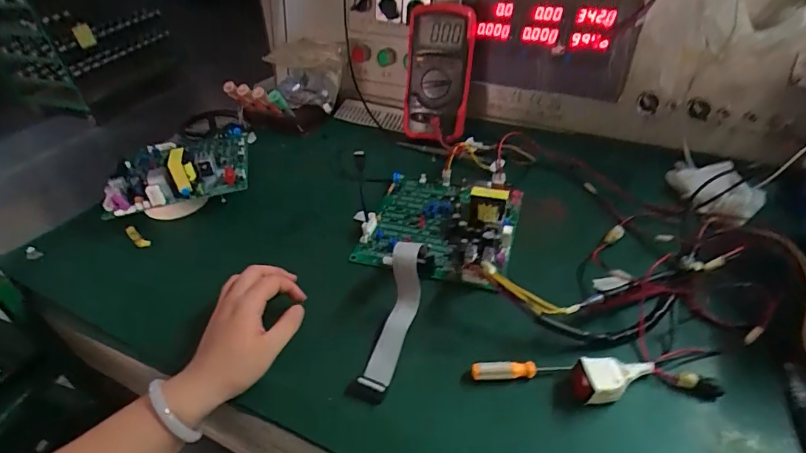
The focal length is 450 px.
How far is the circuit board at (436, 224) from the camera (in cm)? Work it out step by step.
Endpoints: (373, 217), (512, 243)
Actual span ≈ 17.2 cm
Span in the image = √((512 - 373)² + (243 - 217)²) = 141 px
Distance from the camera = focal length × actual span / span in the image = 450 × 17.2 / 141 = 54.9 cm
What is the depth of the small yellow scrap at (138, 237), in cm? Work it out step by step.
Endpoints: (126, 226), (149, 246)
Actual span ≈ 3.9 cm
Span in the image = √((149 - 126)² + (246 - 226)²) = 30 px
Distance from the camera = focal length × actual span / span in the image = 450 × 3.9 / 30 = 58.5 cm
